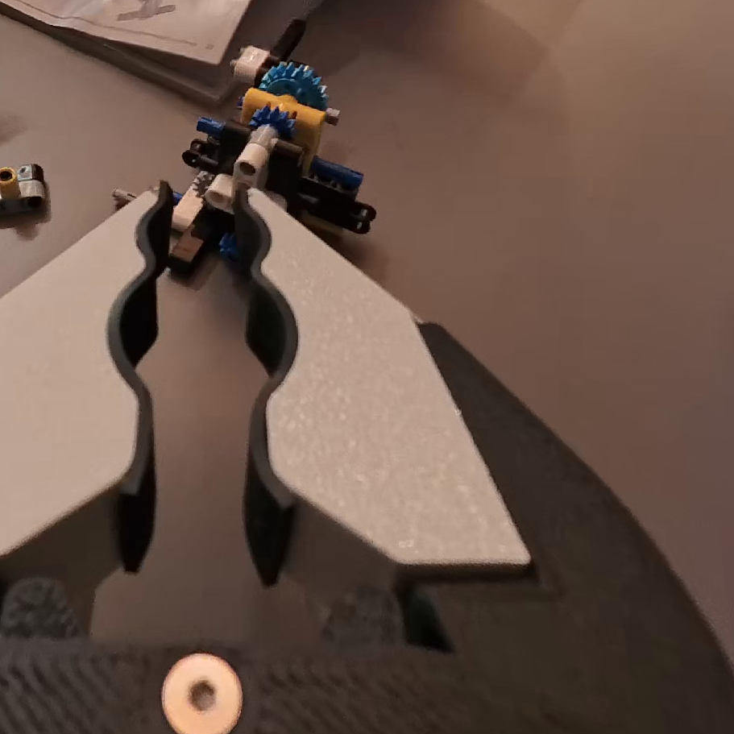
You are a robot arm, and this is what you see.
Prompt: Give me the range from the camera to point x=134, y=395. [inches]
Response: Close to 3.1 inches.

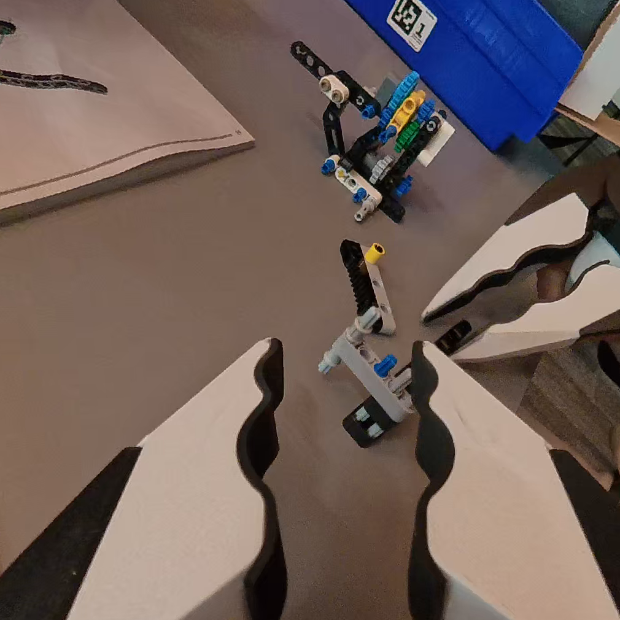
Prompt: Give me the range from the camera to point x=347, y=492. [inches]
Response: Close to 6.9 inches.

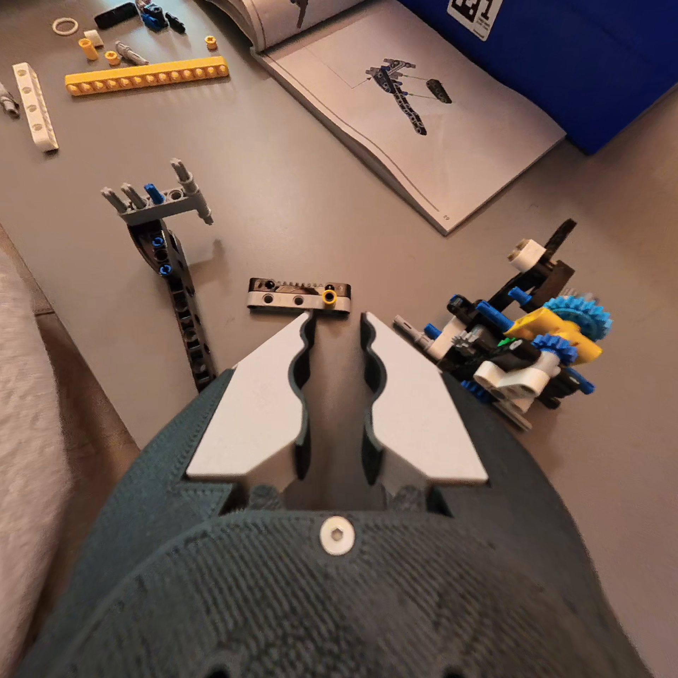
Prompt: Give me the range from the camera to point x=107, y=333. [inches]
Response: Close to 5.8 inches.

